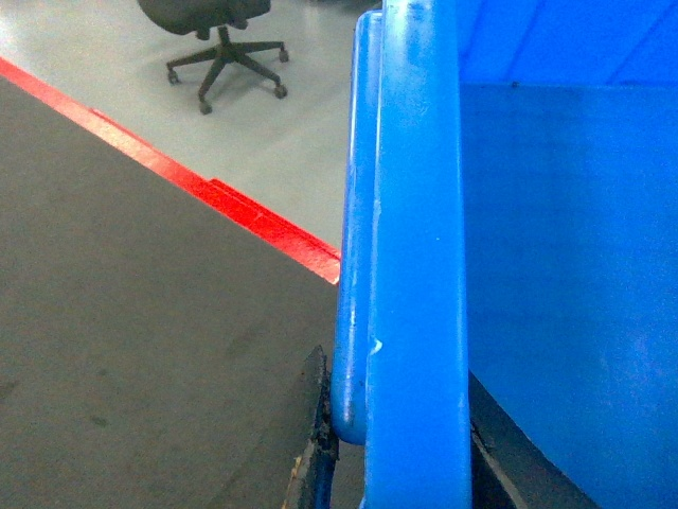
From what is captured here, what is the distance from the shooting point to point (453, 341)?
0.218ft

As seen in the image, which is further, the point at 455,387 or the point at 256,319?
the point at 256,319

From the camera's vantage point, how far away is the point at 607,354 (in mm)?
229

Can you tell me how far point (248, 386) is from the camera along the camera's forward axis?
0.358 meters

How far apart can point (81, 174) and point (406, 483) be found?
2.091 ft

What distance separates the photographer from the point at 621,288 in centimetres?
23.9

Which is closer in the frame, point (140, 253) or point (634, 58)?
point (634, 58)

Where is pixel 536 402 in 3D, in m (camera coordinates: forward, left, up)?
(0.224, -0.098, -0.073)

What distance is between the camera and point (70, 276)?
1.472 ft

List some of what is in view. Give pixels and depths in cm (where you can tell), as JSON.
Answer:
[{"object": "dark floor mat", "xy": [128, 319], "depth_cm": 40.9}, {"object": "black office chair", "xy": [203, 12]}]

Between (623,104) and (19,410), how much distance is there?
0.513 metres

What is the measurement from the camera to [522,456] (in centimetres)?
6.8

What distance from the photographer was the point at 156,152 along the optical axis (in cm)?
58.5

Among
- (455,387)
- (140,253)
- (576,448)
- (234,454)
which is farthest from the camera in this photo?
(140,253)

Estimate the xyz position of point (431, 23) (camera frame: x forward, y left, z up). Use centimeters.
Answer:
(9.1, -1.7, 5.2)

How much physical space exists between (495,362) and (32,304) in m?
0.448

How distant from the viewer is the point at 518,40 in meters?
0.241

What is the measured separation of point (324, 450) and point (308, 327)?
318 millimetres
